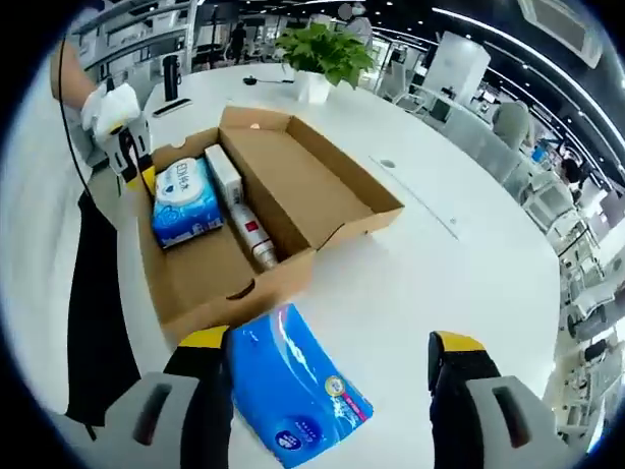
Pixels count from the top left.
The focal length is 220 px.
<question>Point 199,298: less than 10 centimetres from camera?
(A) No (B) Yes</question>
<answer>A</answer>
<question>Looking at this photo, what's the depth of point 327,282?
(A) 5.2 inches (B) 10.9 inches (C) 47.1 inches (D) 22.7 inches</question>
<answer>B</answer>
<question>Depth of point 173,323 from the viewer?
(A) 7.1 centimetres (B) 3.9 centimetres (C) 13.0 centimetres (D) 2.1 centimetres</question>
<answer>C</answer>
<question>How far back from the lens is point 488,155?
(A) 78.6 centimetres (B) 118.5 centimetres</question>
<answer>A</answer>
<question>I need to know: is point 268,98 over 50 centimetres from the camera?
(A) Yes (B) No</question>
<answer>A</answer>
